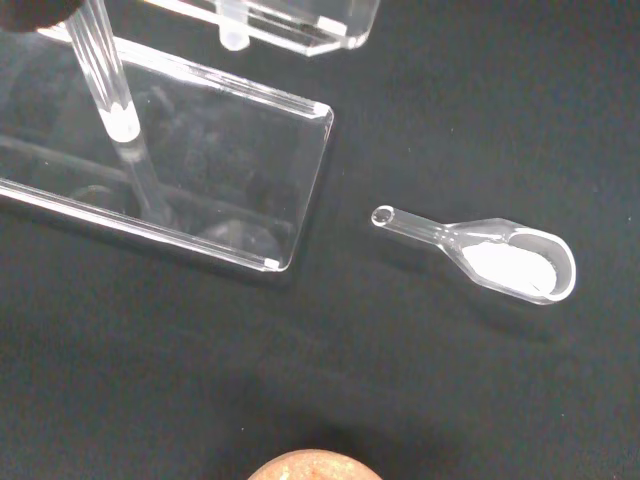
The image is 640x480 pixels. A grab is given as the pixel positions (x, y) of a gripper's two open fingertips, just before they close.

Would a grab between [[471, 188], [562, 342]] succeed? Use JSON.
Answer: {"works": true}

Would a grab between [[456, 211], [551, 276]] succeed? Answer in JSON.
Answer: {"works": false, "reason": "slips"}

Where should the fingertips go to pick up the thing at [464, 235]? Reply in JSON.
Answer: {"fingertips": [[487, 294], [517, 198]]}

